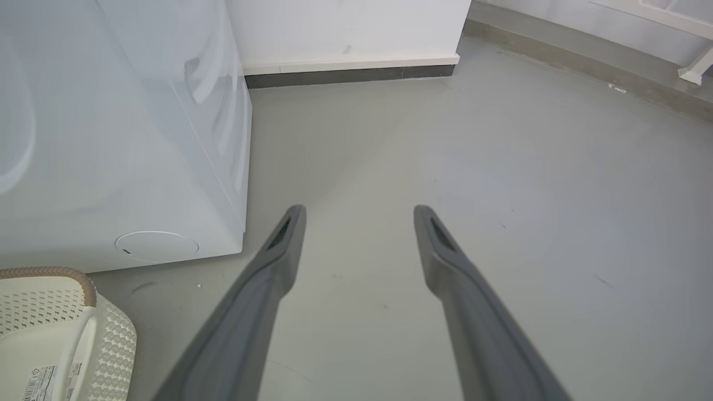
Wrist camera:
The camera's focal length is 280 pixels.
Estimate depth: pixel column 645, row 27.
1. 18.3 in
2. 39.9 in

2

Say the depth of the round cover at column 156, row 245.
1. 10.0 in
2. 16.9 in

2

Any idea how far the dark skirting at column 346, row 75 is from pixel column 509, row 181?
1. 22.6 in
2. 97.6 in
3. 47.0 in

1

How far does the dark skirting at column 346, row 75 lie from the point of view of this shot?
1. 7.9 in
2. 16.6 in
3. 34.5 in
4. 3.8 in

3

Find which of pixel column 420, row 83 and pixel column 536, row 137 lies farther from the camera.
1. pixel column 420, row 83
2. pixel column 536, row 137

1

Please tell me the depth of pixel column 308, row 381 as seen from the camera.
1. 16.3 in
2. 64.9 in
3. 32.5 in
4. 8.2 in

1

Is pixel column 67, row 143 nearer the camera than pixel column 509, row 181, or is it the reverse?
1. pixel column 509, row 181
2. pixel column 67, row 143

2

